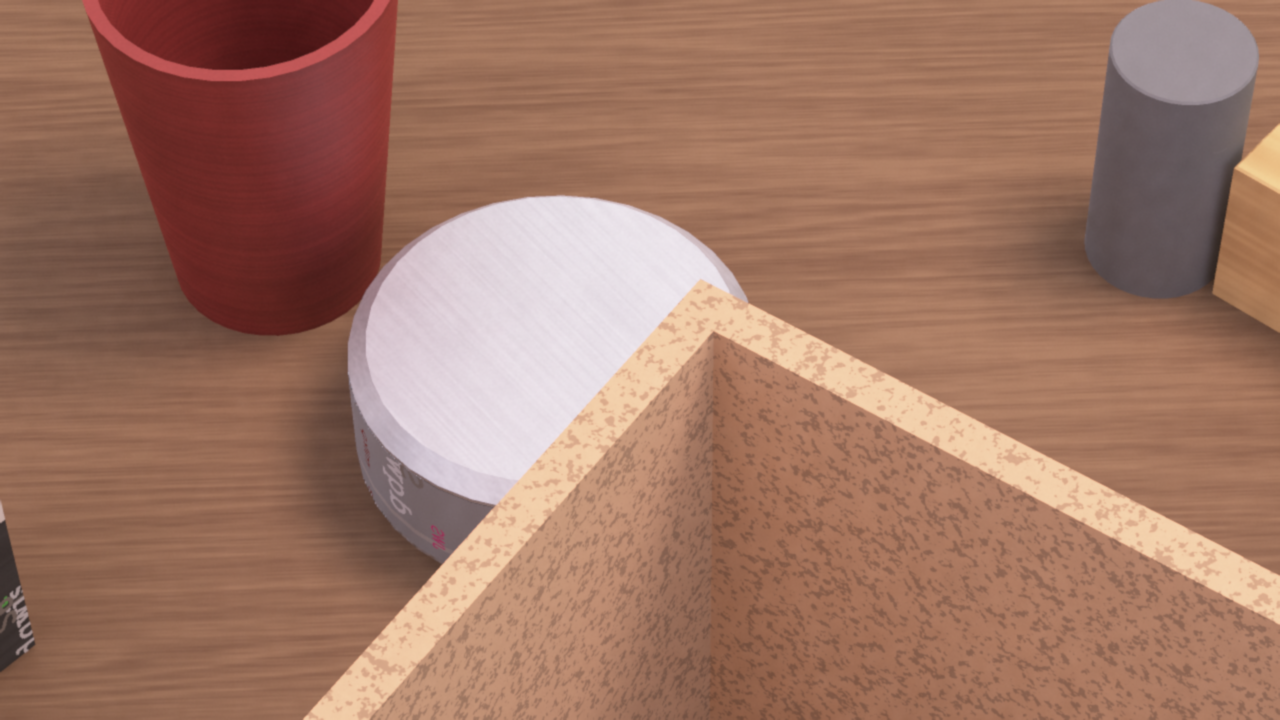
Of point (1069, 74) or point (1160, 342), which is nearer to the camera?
point (1160, 342)

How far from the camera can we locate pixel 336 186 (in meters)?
0.74

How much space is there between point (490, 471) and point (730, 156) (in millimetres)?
133

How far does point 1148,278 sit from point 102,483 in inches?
9.09

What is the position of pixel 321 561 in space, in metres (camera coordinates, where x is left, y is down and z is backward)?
(0.066, 0.042, -0.741)

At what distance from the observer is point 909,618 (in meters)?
0.51

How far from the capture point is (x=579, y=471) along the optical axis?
47.6cm

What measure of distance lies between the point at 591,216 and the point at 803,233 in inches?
2.51

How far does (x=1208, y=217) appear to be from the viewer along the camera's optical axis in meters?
0.77

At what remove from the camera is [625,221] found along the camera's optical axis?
754mm

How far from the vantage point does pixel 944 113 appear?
821mm

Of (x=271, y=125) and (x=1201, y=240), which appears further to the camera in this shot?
(x=1201, y=240)

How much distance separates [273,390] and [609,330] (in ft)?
0.27

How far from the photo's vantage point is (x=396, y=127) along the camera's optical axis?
0.82 meters

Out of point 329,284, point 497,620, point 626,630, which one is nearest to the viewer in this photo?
point 497,620

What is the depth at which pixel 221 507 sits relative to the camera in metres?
0.75

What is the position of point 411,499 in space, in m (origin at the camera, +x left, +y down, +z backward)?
(0.047, 0.028, -0.725)
